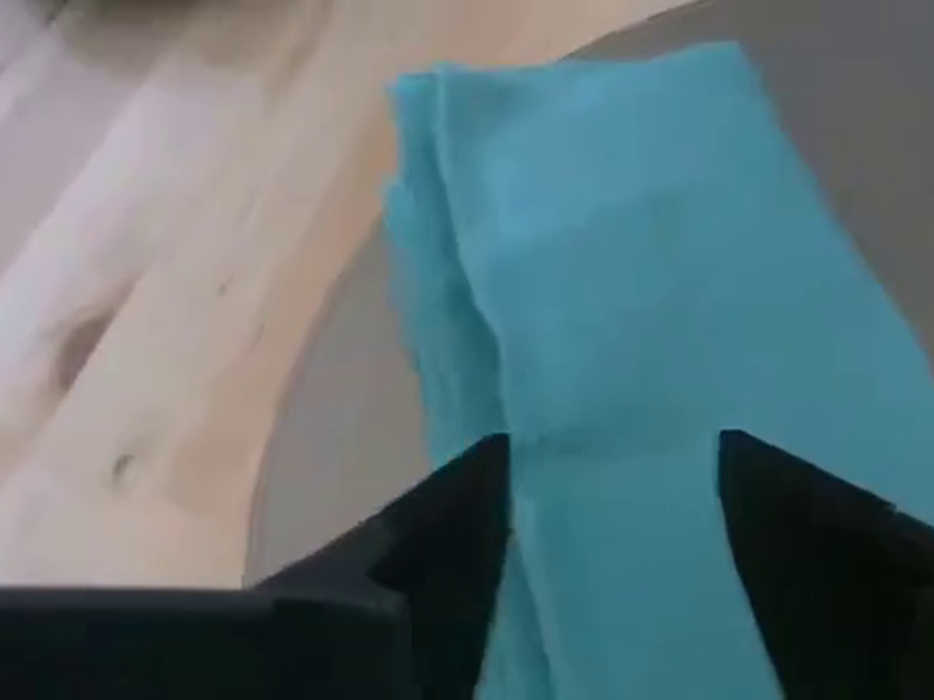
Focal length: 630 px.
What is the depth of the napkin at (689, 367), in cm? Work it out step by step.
Real size ≈ 13.8 cm
Edges: (428, 421), (910, 323)
Size in the image = √((910 - 428)² + (421 - 323)²) = 492 px
Distance = focal length · real size / size in the image = 630 · 13.8 / 492 = 17.7 cm
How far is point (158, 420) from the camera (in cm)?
18.3
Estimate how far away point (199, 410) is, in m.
0.183
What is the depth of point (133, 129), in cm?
22.2
